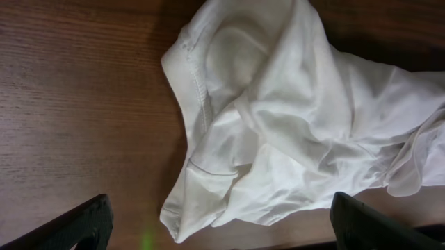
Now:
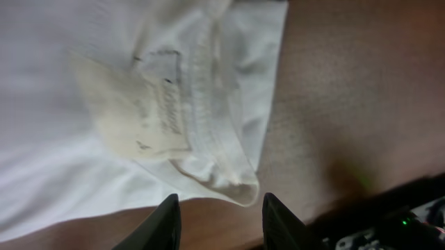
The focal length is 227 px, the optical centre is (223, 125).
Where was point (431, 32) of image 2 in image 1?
out of view
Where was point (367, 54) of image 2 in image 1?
out of view
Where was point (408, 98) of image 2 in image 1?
out of view
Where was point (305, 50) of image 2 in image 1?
out of view
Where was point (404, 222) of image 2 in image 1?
out of view
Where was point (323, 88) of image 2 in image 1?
out of view
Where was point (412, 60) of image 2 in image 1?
out of view
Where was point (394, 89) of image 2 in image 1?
out of view
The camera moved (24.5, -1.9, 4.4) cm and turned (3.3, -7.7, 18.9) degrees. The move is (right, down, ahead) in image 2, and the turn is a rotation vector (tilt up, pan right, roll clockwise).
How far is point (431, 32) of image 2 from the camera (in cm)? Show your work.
Match in image 1: out of view, so can't triangulate
Depth by eye ≈ 20.7 cm
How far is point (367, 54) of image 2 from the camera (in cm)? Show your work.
Match in image 1: out of view, so can't triangulate
Depth by eye ≈ 19.9 cm
